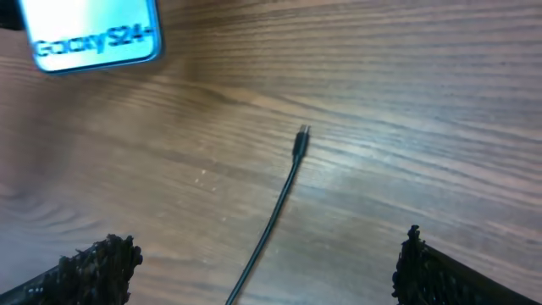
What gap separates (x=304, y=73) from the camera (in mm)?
243

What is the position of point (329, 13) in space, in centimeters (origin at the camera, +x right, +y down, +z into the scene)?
(5.4, -12.2, 24.3)

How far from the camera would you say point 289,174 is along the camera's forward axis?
0.774ft

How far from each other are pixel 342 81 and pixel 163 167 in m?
0.190

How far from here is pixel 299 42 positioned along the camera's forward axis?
0.248 metres

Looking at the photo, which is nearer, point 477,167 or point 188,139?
point 477,167

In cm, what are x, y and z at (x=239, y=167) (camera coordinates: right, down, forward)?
(-2.7, 1.5, 25.1)

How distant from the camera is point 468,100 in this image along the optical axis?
0.661ft

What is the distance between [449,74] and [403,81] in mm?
32

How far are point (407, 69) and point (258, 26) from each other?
0.139 meters

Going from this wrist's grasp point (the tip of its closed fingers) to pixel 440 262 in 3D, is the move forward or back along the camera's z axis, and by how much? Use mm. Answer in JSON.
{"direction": "back", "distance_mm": 20}

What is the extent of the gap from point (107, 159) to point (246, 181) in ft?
0.550

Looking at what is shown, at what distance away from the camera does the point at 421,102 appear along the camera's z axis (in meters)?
0.211

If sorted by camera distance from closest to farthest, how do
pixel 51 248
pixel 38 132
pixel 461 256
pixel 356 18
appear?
1. pixel 461 256
2. pixel 356 18
3. pixel 51 248
4. pixel 38 132

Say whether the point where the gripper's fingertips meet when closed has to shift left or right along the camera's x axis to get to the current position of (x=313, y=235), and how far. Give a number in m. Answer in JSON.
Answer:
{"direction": "right", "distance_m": 0.037}

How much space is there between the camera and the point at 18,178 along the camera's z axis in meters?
0.341

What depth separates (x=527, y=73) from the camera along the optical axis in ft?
0.632

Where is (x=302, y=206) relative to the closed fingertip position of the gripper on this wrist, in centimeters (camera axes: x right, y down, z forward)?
(2.9, 1.1, 13.5)

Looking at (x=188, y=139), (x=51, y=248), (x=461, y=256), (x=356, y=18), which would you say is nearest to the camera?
(x=461, y=256)

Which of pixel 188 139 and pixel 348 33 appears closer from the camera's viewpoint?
pixel 348 33

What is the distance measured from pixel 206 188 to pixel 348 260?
0.139 m

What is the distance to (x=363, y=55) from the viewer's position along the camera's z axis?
229 mm

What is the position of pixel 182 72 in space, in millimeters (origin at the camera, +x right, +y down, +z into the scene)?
(-89, -81, 283)

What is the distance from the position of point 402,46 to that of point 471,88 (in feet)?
0.196

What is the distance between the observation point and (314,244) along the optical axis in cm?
22.3

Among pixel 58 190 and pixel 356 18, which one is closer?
pixel 356 18

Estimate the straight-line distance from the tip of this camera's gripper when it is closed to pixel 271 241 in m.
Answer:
0.145
